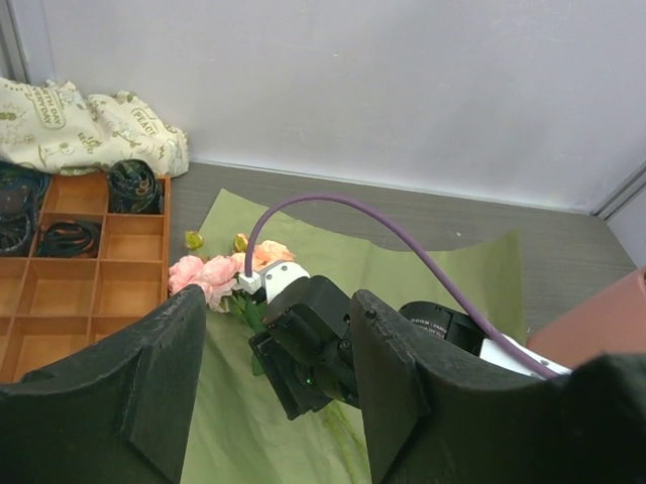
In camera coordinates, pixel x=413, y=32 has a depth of 27.0 inches.
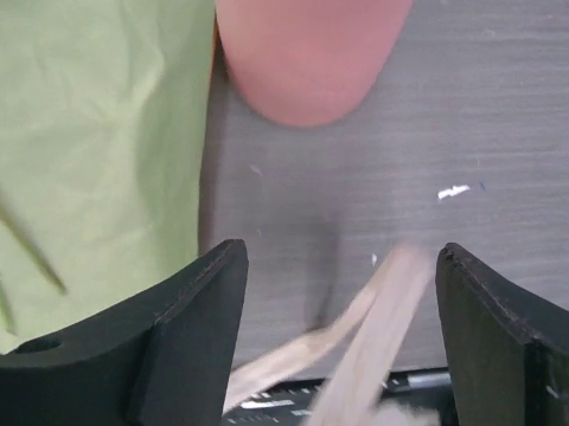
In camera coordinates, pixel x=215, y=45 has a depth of 16.4 inches.
